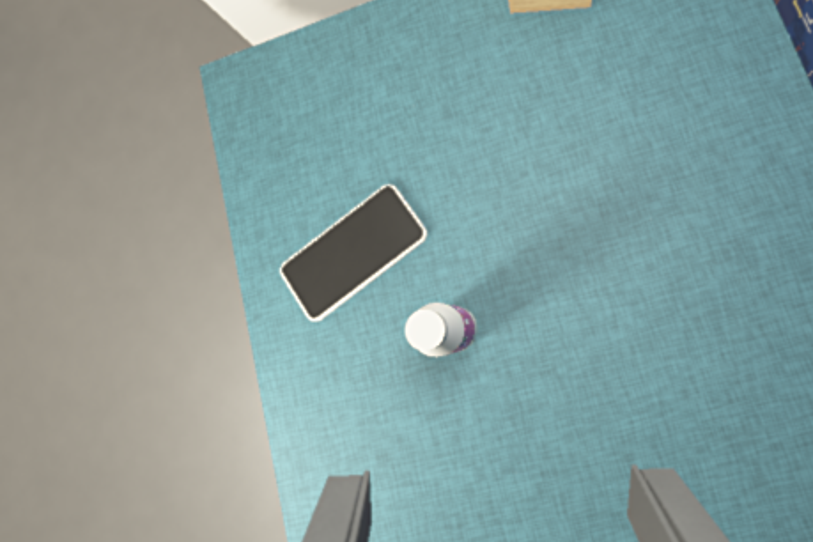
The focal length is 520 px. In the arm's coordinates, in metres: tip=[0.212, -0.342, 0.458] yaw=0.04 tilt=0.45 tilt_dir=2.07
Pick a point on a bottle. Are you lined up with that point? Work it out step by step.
Bottle: at (441, 330)
Where the gripper would land: (548, 358)
Offset right in the picture ≈ -0.074 m
Offset up in the picture ≈ 0.027 m
Picture right, in the arm's axes = (cos(yaw), sin(yaw)) = (cos(0.04), sin(0.04)) = (0.999, 0.040)
Picture up, in the arm's axes = (-sin(yaw), cos(yaw)) = (-0.040, 0.999)
Move = offset right · picture right + offset up · picture up = -0.074 · (0.999, 0.040) + 0.027 · (-0.040, 0.999) = (-0.075, 0.024) m
Goal = tip + move = (0.212, -0.342) + (-0.075, 0.024) = (0.137, -0.318) m
Distance to move = √((-0.075)² + 0.024²) = 0.079 m
Lined up (within 0.02 m)? 0.079 ≥ 0.02, so no
